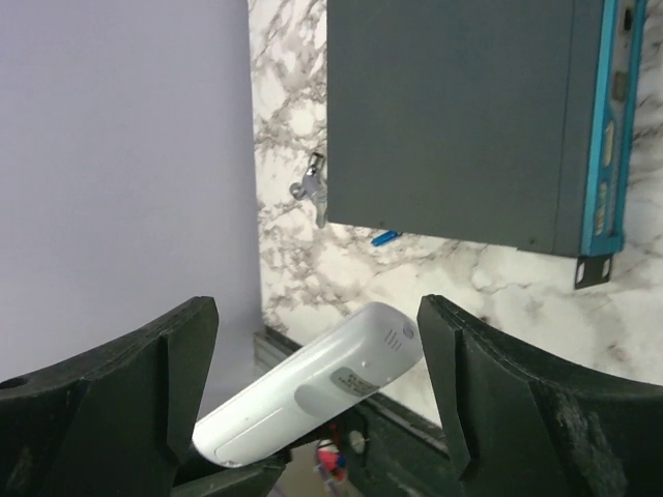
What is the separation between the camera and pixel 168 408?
104 mm

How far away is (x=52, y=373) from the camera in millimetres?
79

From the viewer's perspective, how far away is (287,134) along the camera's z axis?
64.1cm

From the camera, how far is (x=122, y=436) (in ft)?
0.268

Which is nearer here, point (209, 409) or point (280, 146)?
point (280, 146)

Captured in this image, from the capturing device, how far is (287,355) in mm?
713

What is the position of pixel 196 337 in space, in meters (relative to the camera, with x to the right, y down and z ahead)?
(-0.042, 0.027, 0.125)

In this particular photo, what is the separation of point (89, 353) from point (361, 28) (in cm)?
39.1

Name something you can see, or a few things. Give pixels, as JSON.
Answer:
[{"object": "blue battery", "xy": [383, 237]}]

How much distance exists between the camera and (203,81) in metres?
0.754

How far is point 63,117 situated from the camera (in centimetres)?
64.6

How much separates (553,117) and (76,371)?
0.870 ft

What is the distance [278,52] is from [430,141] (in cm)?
42.5

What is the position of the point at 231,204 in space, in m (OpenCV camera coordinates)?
(-0.201, -0.090, 0.795)

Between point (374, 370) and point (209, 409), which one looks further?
point (209, 409)

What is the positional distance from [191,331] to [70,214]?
67.0cm

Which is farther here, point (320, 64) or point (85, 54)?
point (85, 54)

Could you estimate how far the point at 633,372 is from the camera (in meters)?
0.255
